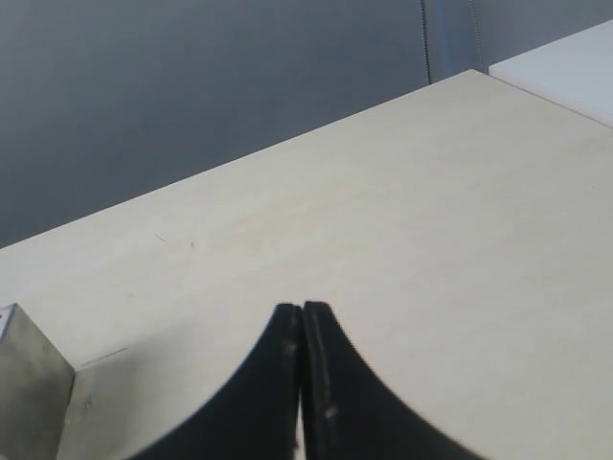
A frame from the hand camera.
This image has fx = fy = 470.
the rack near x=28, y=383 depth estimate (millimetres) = 342
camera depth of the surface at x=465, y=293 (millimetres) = 354
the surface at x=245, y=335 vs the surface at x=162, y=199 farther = surface at x=162, y=199
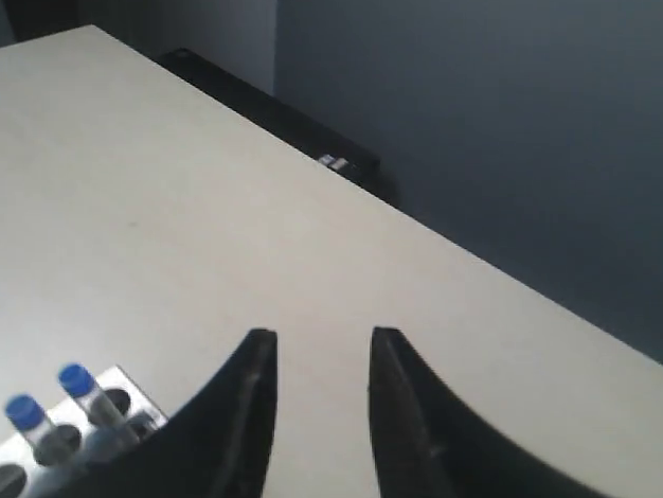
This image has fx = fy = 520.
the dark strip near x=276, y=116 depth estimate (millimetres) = 956
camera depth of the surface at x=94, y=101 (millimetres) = 599
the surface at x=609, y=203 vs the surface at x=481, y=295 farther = surface at x=609, y=203
